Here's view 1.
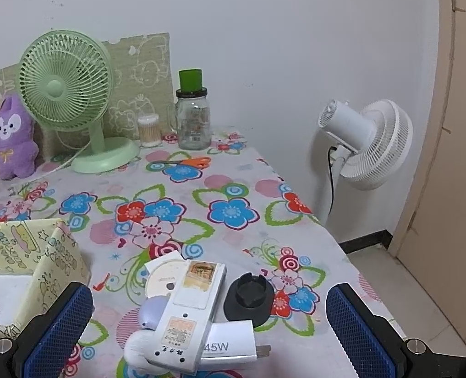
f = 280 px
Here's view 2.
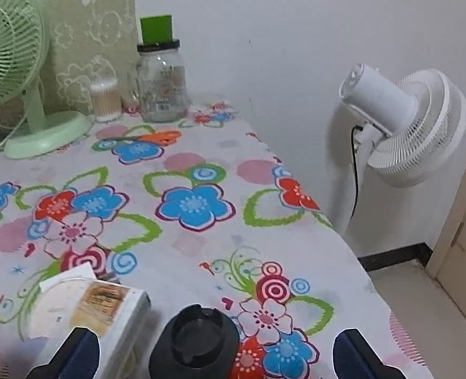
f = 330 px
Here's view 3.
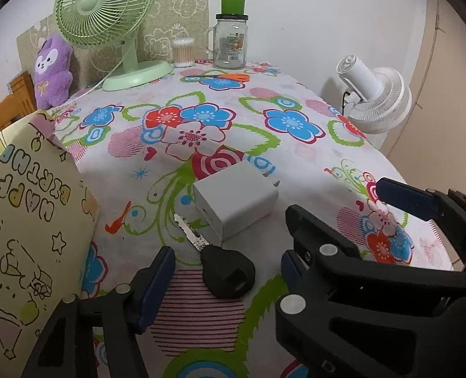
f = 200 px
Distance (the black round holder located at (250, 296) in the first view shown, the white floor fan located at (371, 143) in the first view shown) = 61.4 cm
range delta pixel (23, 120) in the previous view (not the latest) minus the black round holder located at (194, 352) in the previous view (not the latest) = 30.2 cm
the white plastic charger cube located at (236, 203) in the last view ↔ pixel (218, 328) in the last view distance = 7.5 cm
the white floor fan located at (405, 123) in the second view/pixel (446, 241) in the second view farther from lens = Pixel (446, 241) in the second view
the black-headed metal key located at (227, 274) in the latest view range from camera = 10.8 cm
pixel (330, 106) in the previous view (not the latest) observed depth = 78.6 cm
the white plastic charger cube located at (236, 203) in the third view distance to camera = 12.0 cm
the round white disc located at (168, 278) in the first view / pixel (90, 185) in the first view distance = 33.8 cm
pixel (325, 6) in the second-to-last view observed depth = 64.7 cm
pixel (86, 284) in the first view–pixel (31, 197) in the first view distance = 32.3 cm
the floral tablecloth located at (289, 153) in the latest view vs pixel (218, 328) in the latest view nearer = Pixel (218, 328) in the latest view
